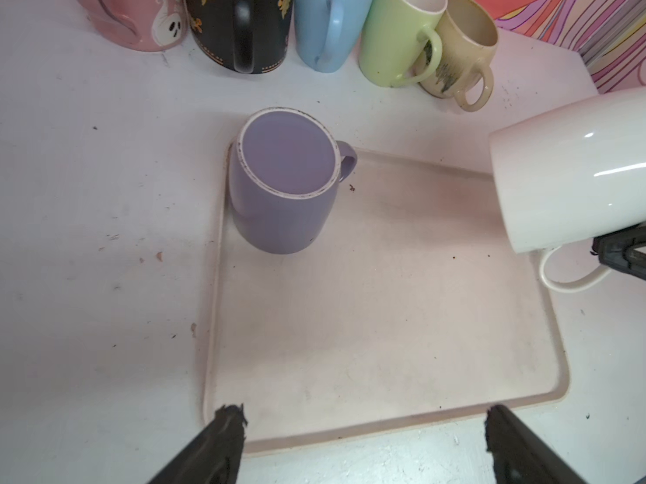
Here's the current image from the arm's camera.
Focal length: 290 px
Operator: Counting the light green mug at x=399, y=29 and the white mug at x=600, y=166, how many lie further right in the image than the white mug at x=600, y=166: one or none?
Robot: none
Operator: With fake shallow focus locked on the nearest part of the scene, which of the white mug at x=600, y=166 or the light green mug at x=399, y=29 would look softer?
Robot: the light green mug
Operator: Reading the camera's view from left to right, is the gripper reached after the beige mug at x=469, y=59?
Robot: no
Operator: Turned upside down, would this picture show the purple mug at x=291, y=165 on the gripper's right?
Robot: yes
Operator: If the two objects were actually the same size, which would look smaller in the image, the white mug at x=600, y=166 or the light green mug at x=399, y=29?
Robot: the light green mug
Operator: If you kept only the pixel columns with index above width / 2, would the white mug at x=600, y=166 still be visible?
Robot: yes
